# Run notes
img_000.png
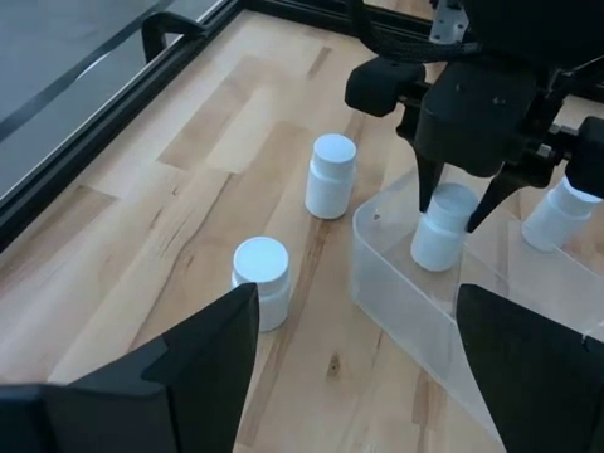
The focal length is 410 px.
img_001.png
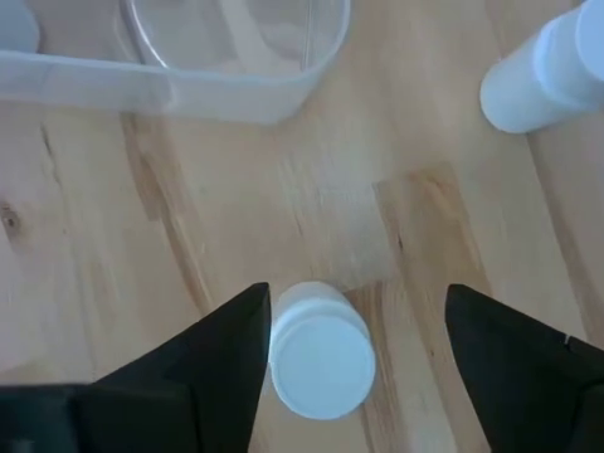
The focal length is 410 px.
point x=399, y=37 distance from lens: 22.3 centimetres
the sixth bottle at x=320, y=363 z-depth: 15.5 centimetres
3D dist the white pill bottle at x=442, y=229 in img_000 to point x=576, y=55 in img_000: 18.9 centimetres
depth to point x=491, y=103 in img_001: 21.0 centimetres
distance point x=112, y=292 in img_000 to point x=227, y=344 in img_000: 28.8 centimetres
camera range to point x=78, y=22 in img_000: 264.2 centimetres
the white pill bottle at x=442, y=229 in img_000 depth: 33.4 centimetres
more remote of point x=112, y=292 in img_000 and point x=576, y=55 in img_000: point x=112, y=292 in img_000
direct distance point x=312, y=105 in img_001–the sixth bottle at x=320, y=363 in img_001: 13.5 centimetres
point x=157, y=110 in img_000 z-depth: 48.1 centimetres
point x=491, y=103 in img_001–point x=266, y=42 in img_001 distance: 12.5 centimetres
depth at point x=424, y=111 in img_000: 20.5 centimetres
